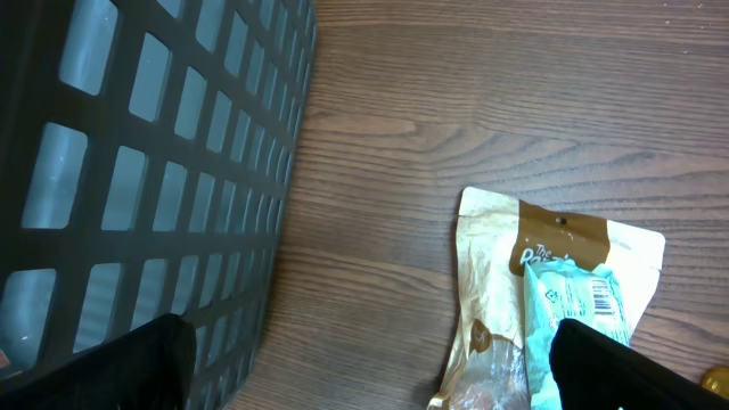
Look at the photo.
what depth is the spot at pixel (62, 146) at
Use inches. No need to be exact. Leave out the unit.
4
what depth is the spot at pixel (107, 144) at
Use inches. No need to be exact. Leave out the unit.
4
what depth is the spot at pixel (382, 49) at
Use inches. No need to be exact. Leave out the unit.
13
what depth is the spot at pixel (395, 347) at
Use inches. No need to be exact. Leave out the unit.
12
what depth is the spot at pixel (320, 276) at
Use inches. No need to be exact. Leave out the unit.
12
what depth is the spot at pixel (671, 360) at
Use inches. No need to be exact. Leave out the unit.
11
